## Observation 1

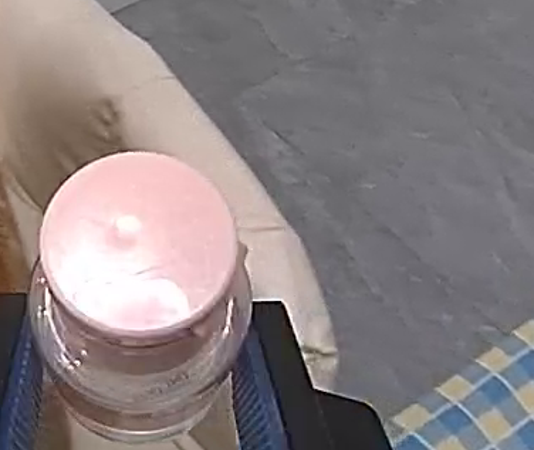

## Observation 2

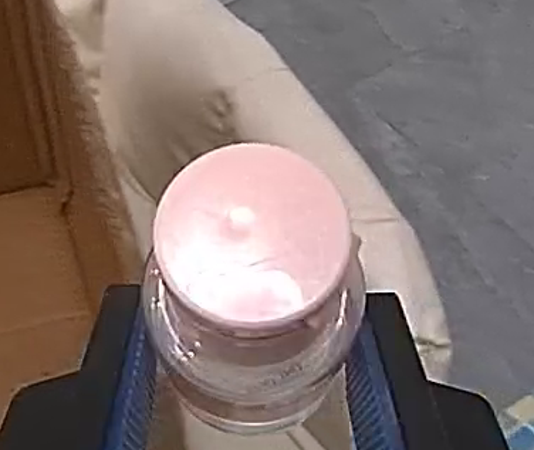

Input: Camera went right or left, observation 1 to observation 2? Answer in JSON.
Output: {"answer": "left"}
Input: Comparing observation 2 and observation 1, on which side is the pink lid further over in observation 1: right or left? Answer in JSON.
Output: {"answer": "left"}
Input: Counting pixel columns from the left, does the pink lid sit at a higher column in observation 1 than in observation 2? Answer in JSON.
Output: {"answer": "no"}
